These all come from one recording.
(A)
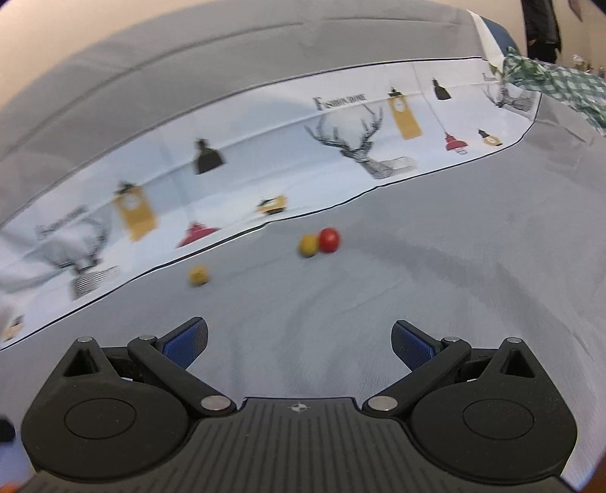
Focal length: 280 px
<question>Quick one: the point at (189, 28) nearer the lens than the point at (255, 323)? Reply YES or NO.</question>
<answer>NO</answer>
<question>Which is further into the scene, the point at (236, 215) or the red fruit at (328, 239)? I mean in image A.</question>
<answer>point at (236, 215)</answer>
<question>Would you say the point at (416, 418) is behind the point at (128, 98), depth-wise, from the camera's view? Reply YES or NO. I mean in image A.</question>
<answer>NO</answer>
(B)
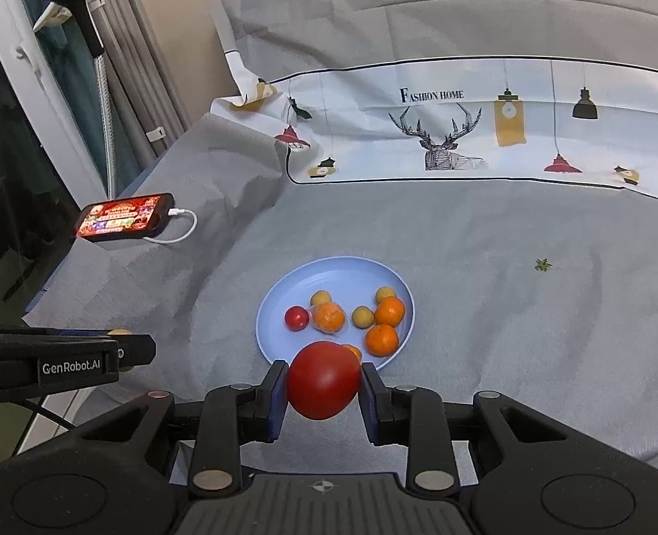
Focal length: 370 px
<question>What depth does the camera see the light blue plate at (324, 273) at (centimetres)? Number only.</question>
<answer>53.1</answer>
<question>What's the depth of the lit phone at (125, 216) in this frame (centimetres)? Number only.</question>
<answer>45.6</answer>
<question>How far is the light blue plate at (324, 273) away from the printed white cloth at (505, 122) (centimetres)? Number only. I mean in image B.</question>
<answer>48.5</answer>
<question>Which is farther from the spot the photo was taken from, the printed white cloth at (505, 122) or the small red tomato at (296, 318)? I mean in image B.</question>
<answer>printed white cloth</answer>
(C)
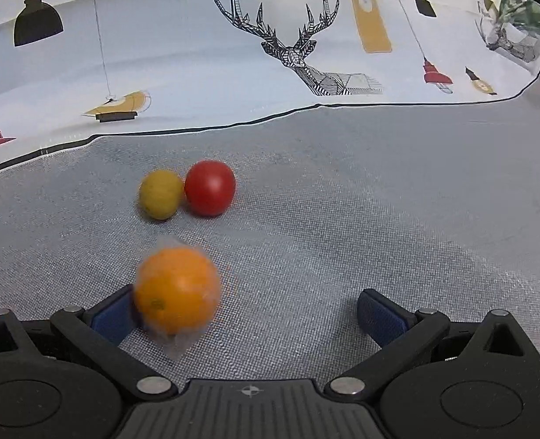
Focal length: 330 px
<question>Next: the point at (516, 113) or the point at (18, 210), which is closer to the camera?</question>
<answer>point at (18, 210)</answer>
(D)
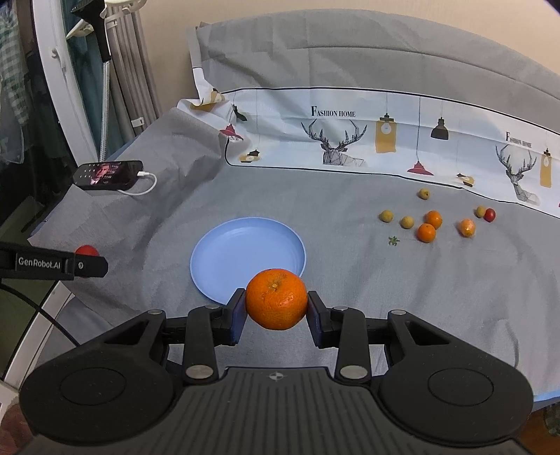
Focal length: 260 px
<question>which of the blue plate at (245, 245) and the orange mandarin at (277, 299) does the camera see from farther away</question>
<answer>blue plate</answer>
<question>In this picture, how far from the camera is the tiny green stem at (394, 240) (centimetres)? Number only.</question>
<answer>47.1</answer>
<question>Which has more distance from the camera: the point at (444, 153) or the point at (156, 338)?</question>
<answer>point at (444, 153)</answer>
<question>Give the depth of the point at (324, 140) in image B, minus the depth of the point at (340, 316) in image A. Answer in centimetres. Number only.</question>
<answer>48.8</answer>
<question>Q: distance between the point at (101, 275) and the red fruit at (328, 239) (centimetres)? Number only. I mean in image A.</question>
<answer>40.6</answer>
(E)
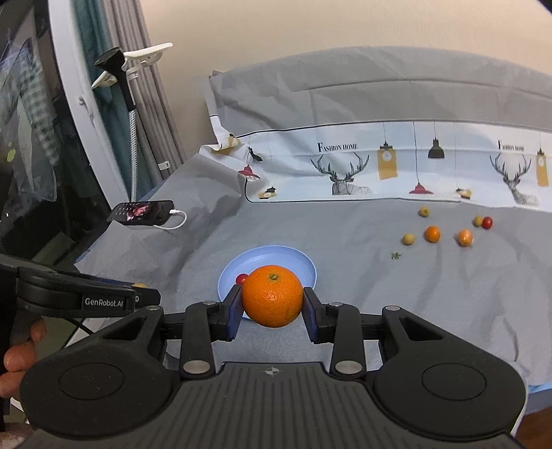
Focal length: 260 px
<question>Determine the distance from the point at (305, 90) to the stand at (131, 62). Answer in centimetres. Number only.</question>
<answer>63.6</answer>
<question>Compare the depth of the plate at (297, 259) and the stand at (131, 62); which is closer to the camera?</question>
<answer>plate</answer>
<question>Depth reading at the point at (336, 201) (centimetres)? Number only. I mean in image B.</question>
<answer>66.9</answer>
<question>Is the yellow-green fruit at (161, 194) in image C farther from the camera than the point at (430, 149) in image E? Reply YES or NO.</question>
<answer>NO</answer>
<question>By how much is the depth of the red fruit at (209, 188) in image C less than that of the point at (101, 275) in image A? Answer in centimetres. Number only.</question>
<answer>24.8</answer>
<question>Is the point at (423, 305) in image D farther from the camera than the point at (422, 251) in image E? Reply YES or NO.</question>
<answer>NO</answer>
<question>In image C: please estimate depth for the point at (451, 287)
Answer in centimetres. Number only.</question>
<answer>15.2</answer>
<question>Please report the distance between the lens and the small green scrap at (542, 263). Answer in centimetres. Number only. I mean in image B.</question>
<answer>46.9</answer>
